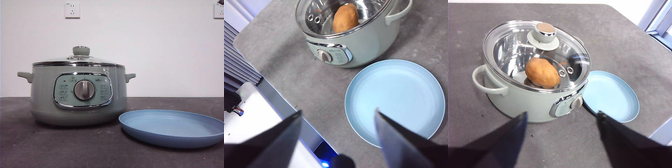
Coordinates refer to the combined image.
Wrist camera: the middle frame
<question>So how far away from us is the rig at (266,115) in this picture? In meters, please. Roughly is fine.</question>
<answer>0.46 meters</answer>
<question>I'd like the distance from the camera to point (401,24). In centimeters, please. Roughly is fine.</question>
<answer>44 centimeters</answer>
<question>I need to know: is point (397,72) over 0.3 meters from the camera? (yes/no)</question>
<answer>yes</answer>
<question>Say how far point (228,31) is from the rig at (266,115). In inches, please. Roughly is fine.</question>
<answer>43 inches</answer>
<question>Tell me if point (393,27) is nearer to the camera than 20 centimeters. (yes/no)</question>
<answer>no</answer>
